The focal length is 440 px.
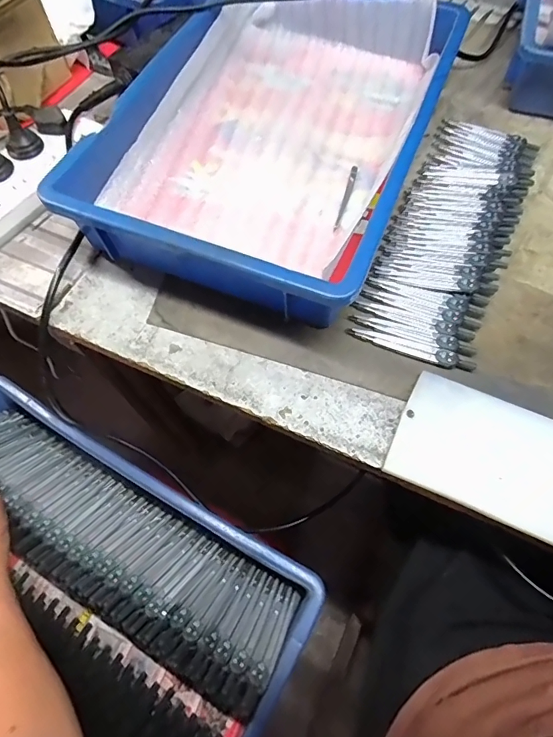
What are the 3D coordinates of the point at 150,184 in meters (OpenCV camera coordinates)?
(-0.131, -0.192, 0.453)

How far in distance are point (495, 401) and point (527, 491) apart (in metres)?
0.072

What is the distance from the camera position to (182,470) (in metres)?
0.905

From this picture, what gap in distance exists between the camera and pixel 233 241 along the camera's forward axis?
43.0 centimetres

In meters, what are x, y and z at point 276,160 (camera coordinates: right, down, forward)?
(0.000, -0.221, 0.462)

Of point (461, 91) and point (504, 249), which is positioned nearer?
point (504, 249)

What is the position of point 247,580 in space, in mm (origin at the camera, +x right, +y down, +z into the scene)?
(-27, 201, 420)

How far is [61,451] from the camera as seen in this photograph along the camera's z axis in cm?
48.9

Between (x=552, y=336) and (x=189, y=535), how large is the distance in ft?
1.290

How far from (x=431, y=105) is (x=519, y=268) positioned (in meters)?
0.174

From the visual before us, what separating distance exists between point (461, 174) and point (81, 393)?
2.488 ft

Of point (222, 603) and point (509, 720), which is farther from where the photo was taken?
point (222, 603)

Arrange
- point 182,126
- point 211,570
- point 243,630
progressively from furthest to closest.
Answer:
point 182,126 → point 211,570 → point 243,630

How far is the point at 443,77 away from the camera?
1.359ft

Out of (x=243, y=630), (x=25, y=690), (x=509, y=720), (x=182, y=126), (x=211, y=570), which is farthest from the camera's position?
(x=182, y=126)

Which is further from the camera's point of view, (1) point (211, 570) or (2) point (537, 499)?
(1) point (211, 570)

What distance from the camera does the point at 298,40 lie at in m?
0.554

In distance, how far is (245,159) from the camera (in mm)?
472

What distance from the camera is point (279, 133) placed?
0.482 m

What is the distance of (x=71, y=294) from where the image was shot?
42.1 cm

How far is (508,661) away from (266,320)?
33.0 centimetres

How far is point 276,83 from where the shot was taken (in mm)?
524

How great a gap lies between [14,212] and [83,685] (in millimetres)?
436
